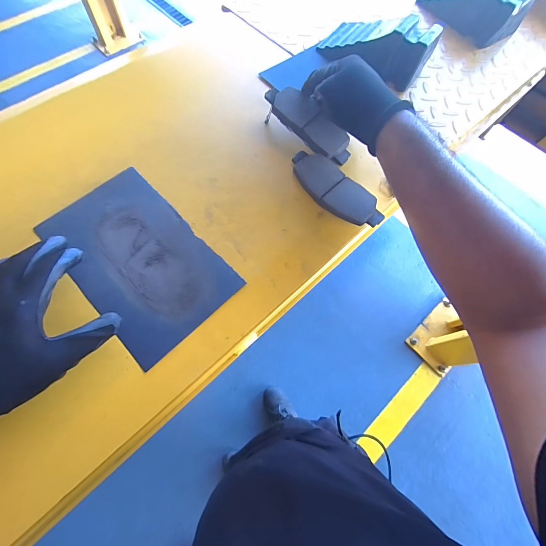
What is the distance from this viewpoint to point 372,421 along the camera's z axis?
4.375 ft

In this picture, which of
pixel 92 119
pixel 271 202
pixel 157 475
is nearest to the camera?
pixel 271 202

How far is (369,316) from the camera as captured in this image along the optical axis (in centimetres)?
147.1

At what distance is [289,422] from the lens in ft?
2.041

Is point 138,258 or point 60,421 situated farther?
point 138,258

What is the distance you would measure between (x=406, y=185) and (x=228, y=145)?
25.2 centimetres

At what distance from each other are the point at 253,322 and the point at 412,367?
135.0 centimetres

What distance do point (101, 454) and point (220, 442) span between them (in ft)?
3.686

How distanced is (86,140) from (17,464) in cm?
39.0

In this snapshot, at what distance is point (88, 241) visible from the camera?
350mm

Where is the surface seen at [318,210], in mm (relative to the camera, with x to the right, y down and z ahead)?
(59, -82, 385)

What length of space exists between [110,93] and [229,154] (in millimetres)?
223

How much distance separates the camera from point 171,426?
1230 mm

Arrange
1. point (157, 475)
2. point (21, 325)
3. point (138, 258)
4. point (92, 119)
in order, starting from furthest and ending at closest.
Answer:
point (157, 475) → point (92, 119) → point (138, 258) → point (21, 325)

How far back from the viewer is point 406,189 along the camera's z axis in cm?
30.7

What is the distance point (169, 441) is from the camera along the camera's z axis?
48.23 inches

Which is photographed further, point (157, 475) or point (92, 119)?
point (157, 475)

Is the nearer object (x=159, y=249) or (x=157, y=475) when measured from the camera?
(x=159, y=249)

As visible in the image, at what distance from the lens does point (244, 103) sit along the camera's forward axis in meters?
0.450

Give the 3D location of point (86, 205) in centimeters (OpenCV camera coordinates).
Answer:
(-23.6, -8.5, 36.6)

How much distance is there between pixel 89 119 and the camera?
1.393 ft

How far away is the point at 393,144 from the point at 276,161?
164 mm

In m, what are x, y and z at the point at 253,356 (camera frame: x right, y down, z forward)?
(-0.088, 0.375, 1.353)
